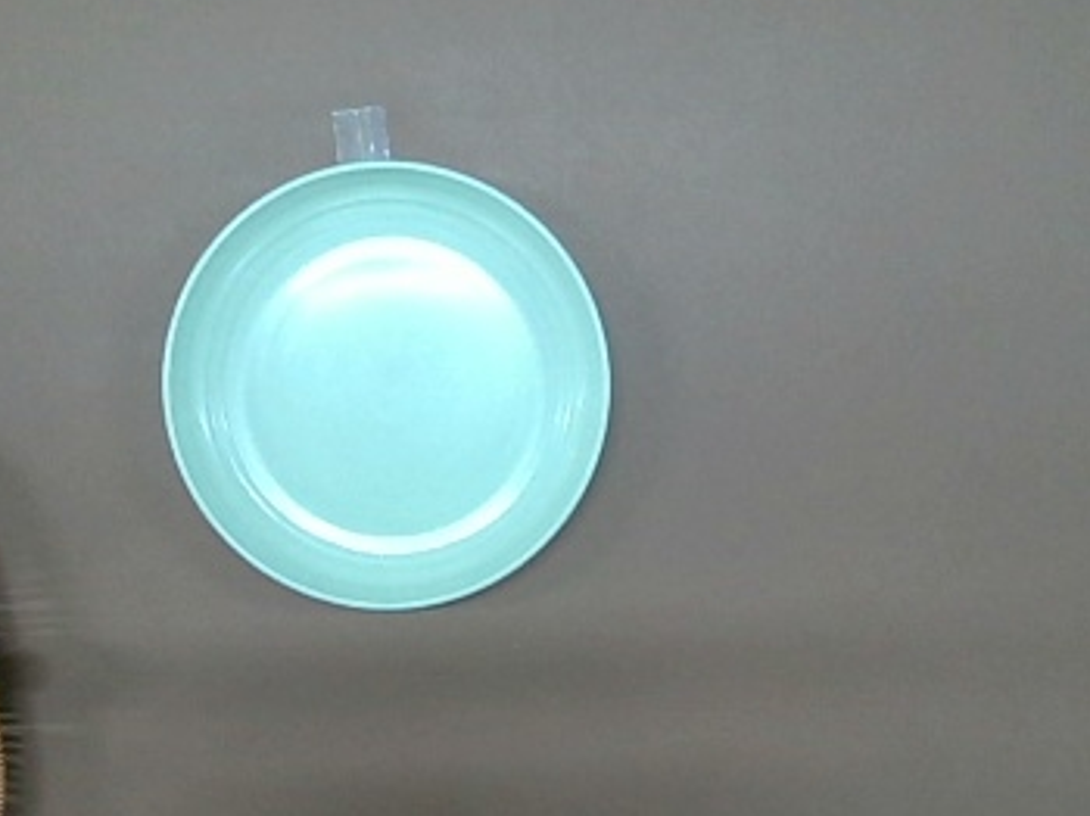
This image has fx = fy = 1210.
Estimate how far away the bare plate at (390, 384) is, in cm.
53.2
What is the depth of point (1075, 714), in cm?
56.5
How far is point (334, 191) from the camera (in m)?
0.530
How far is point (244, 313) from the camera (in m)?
0.545
